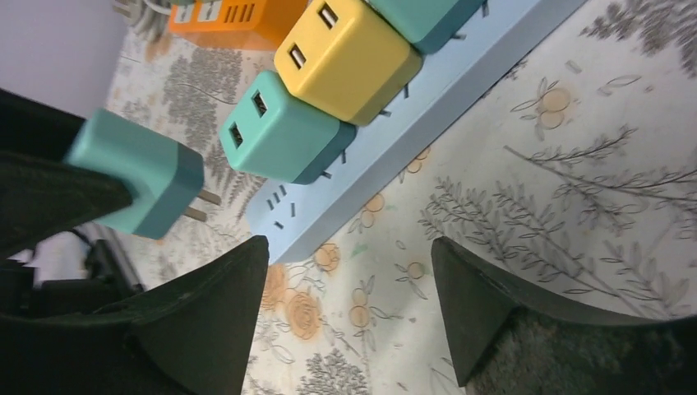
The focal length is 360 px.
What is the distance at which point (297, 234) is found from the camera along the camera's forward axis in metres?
0.184

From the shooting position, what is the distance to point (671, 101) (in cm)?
11.8

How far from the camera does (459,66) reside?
0.458ft

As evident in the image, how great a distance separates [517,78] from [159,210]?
162 mm

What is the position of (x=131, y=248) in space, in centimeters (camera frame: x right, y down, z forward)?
(-24.5, 5.1, 39.2)

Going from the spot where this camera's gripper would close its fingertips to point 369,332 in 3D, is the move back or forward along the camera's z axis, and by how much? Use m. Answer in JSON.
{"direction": "forward", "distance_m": 0.032}

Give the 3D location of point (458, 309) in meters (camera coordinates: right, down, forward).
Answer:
(0.034, 0.035, 0.114)

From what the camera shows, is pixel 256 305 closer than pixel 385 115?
Yes

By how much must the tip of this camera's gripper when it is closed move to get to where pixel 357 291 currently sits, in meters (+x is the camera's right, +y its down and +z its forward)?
(0.004, 0.030, 0.040)

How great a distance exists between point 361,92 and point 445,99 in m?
0.035

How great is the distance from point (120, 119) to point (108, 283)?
322 millimetres

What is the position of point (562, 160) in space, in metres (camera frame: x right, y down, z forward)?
(0.082, -0.016, 0.137)

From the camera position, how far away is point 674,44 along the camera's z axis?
12.0 cm

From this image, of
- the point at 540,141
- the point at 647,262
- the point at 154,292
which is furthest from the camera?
the point at 540,141

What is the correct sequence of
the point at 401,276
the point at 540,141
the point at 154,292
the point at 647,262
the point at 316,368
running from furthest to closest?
the point at 316,368, the point at 401,276, the point at 540,141, the point at 647,262, the point at 154,292

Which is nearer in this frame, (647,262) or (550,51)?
(647,262)

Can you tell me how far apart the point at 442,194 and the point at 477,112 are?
1.59 inches

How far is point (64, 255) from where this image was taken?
1.805 ft

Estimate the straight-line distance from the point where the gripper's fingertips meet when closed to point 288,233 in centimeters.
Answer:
5.2

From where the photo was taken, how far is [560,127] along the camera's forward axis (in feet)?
0.455

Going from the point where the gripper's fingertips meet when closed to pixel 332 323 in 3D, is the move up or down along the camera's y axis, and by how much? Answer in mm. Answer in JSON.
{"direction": "down", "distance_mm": 50}

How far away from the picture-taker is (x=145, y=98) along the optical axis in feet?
1.386

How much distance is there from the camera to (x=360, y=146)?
165 mm

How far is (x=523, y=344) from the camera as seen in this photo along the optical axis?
0.235 ft

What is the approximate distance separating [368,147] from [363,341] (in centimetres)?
9.9

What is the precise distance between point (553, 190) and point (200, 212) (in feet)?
0.875
